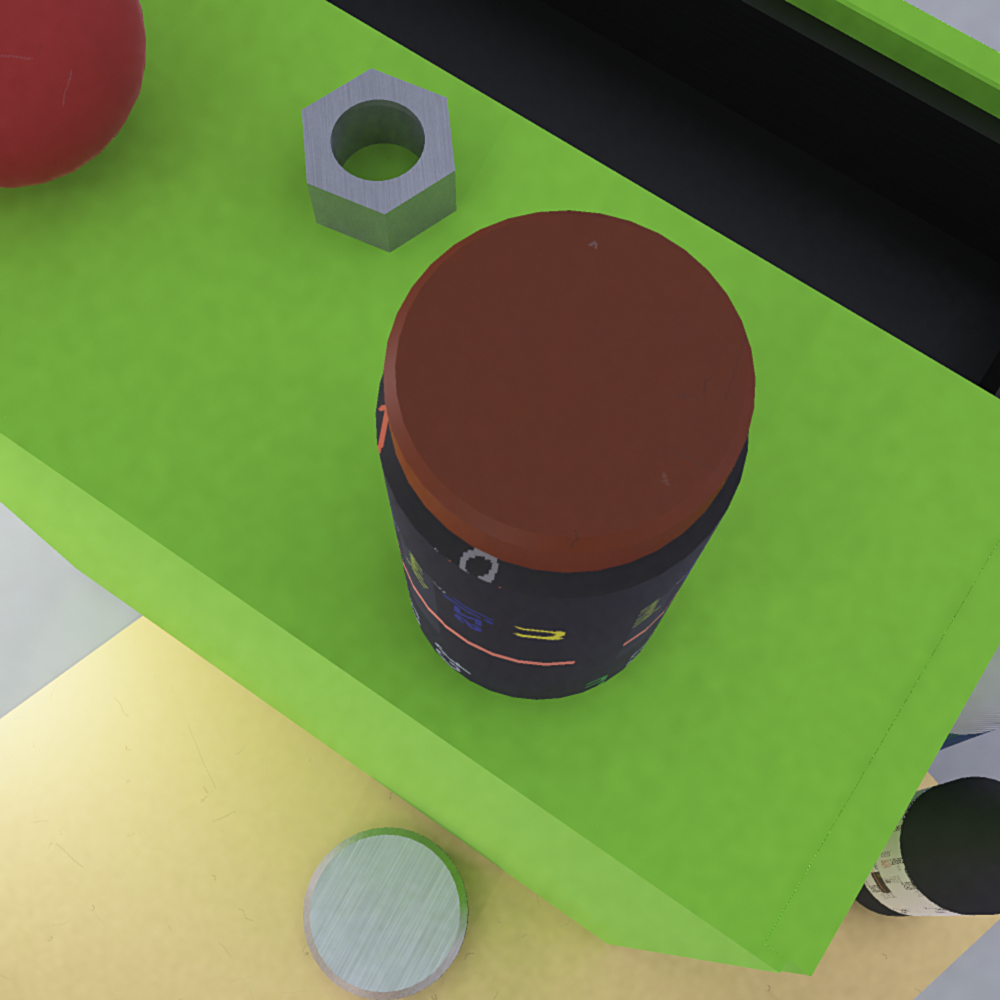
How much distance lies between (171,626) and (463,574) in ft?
1.523

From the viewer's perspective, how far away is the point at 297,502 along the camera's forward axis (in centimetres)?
33.1

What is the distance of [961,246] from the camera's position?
445mm

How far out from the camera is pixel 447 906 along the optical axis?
0.668m

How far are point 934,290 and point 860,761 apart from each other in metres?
0.194

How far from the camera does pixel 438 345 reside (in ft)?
0.673

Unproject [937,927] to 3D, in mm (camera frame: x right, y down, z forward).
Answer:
(236, 231, 702)

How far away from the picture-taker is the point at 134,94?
33.7 centimetres

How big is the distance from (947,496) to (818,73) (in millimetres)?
161

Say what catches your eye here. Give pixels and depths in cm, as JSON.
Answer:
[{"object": "jar", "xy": [559, 443], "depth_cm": 20.0}, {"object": "can", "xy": [385, 913], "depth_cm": 66.6}]

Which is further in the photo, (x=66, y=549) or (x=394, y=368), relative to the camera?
(x=66, y=549)

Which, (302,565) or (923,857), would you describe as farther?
(923,857)

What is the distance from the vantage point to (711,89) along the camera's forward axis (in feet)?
1.501

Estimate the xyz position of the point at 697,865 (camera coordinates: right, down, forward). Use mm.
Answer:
(46, 86, 305)

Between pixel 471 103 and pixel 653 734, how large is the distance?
0.600ft

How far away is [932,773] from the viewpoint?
0.729 m

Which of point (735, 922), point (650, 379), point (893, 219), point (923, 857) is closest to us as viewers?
point (650, 379)

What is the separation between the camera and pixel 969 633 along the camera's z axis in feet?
1.057
